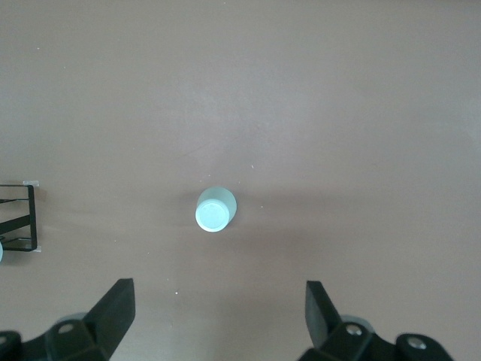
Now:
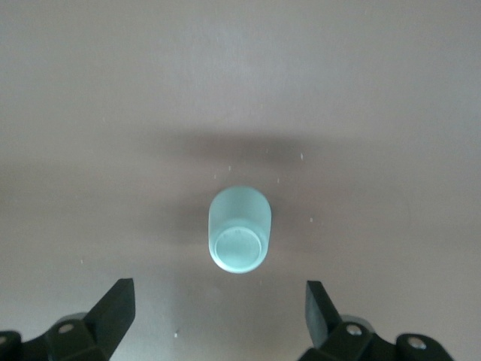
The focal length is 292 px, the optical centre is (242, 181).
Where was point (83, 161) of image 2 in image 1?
[120, 174]
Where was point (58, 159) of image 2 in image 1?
[105, 173]
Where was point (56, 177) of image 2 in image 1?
[103, 185]
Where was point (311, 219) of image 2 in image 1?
[262, 206]
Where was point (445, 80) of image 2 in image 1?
[331, 119]
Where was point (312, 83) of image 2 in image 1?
[255, 123]
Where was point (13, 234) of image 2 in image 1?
[72, 223]
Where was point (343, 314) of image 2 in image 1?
[287, 270]
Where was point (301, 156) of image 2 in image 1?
[252, 166]
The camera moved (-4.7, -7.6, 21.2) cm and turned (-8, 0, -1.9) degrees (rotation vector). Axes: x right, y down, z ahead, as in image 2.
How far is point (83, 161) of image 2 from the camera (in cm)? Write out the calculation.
Match in image 1: (120, 174)
Lens distortion: small
With the camera's turn undone = (120, 174) rotated by (8, 0, 1.9) degrees = (119, 129)
Parallax in x = 119 - 83 = 36 px
Pixels from centre = 119 - 242 = -123 px
Depth = (focal length · move right - pixels from centre · move ahead) / parallax = (292 · (-4.7) - (-123) · 21.2) / 36 = (-1372.4 - (-2607.6)) / 36 = 1235.2 / 36 = 34.3 cm
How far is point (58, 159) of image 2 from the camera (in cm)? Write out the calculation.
Match in image 1: (105, 173)
Lens distortion: small
With the camera's turn undone = (105, 173) rotated by (8, 0, 1.9) degrees = (104, 127)
Parallax in x = 104 - 58 = 46 px
Pixels from centre = 104 - 242 = -138 px
Depth = (focal length · move right - pixels from centre · move ahead) / parallax = (292 · (-4.7) - (-138) · 21.2) / 46 = (-1372.4 - (-2925.6)) / 46 = 1553.2 / 46 = 33.8 cm
